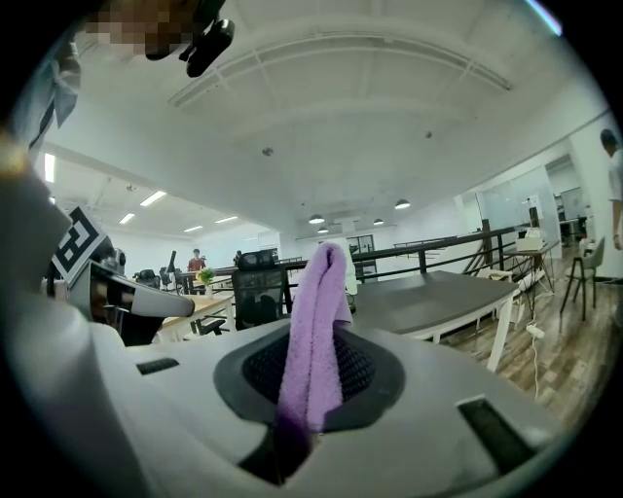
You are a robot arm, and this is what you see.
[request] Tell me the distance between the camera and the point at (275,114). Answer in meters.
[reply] 2.02
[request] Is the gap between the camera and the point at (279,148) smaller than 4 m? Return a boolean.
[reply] true
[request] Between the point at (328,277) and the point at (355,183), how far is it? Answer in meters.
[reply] 5.05
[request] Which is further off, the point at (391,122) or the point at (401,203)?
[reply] point at (401,203)
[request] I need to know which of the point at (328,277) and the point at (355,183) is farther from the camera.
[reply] point at (355,183)
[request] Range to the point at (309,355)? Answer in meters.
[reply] 0.07
